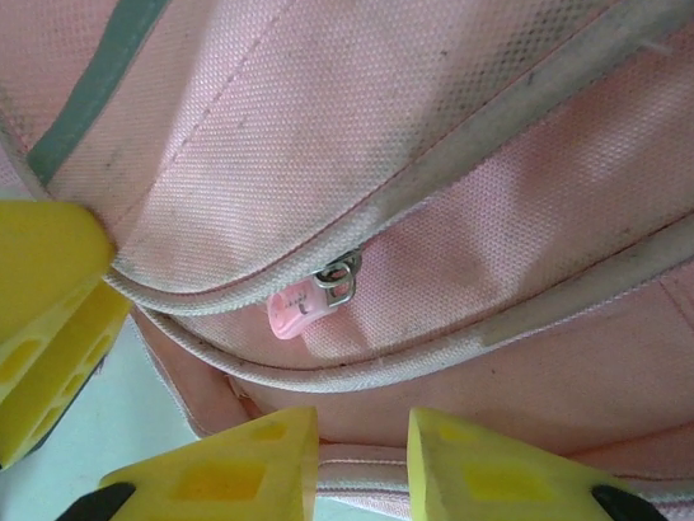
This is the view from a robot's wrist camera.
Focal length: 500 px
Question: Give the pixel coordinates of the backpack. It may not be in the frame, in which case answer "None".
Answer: (460, 113)

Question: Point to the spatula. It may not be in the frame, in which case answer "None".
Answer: None

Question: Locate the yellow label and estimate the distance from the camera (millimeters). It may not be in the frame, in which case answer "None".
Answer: None

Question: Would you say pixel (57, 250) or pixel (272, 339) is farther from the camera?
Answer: Pixel (272, 339).

